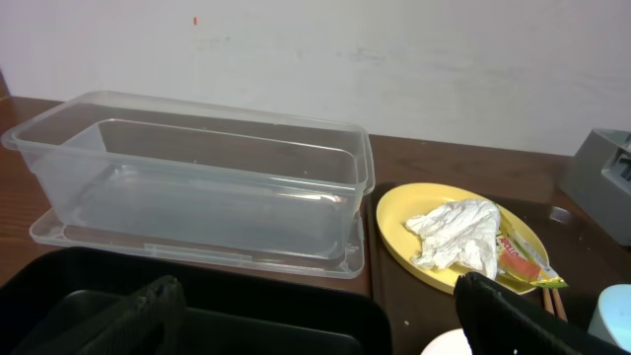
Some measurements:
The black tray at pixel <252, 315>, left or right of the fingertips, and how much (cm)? 5 centimetres left.
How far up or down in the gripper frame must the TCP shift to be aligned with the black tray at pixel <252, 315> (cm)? 14 centimetres down.
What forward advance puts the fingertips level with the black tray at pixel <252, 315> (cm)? Approximately 11 centimetres.
